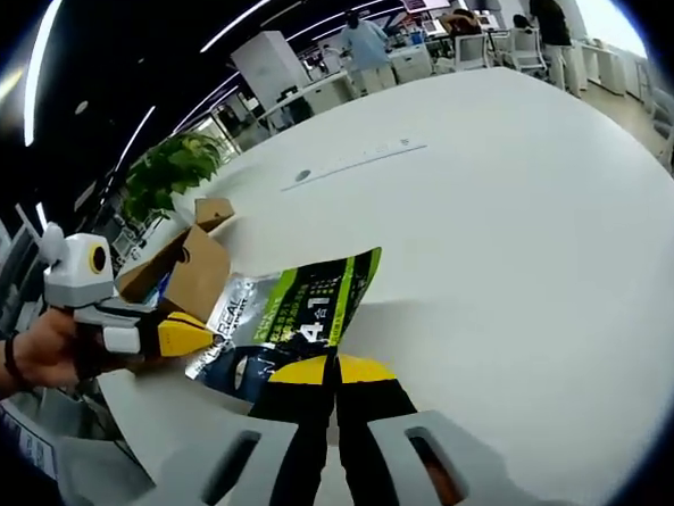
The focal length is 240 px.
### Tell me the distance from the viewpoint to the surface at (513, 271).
15.6 centimeters

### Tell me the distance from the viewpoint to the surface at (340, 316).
13.5 centimeters

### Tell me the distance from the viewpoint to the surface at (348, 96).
268.8 centimeters

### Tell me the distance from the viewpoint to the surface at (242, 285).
19.7 centimeters

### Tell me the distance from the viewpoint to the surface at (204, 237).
32.5 centimeters

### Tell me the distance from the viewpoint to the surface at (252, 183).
61.6 centimeters

